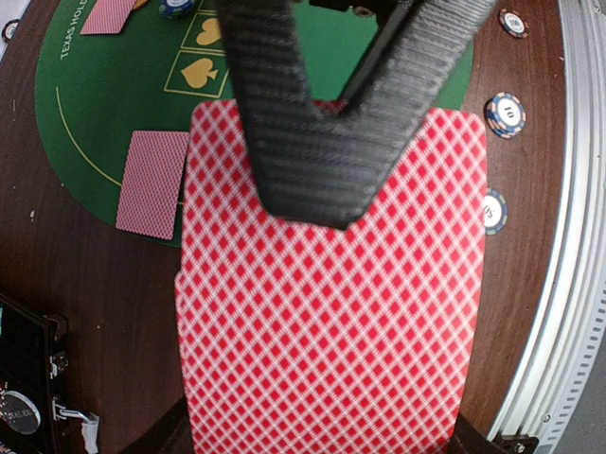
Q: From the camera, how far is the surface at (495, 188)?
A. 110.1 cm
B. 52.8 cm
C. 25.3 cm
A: C.
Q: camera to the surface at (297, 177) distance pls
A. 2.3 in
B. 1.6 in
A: B.
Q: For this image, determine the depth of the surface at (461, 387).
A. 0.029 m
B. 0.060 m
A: B.
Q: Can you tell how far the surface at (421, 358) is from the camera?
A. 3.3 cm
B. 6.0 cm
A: B.
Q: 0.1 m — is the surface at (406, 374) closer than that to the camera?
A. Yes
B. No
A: A.
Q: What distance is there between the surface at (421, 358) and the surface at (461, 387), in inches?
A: 0.5 in
